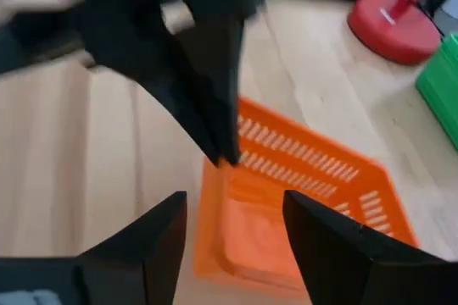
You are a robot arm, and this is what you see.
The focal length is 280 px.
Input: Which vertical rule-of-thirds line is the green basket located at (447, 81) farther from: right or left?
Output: Left
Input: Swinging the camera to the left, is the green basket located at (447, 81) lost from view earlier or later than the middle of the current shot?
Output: Earlier
